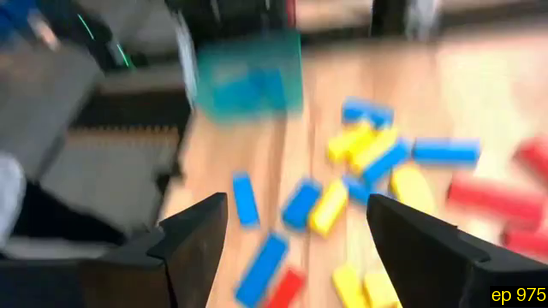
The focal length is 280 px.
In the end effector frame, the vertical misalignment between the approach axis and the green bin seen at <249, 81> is 0.5 centimeters up.
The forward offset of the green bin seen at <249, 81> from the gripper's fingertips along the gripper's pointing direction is 42.8 centimeters.
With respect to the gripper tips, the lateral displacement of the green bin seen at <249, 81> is 5.7 centimeters to the left.
